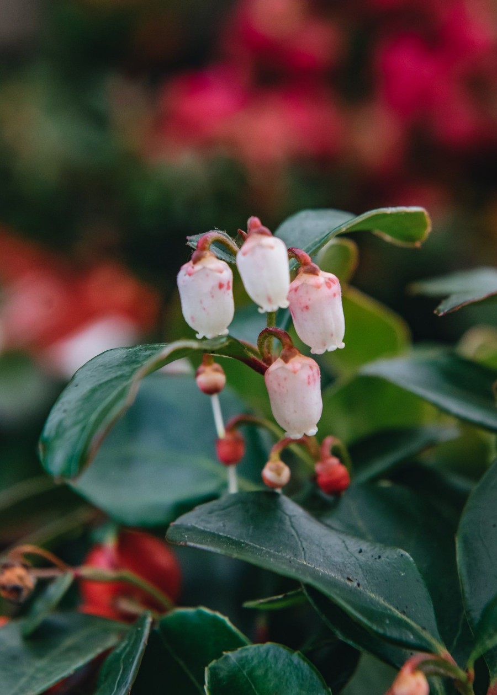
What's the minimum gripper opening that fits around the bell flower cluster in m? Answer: approx. 0.013m
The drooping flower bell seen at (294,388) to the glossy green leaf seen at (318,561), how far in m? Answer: approx. 0.014m
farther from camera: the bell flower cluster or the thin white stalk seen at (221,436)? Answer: the thin white stalk
